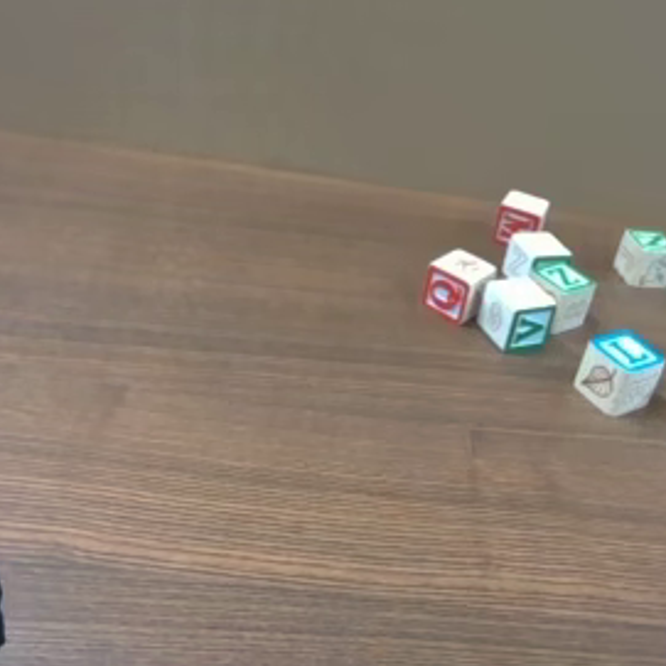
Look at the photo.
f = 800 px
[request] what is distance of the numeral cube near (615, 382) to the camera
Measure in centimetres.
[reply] 40.5
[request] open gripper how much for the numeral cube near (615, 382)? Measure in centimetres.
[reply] 4.0
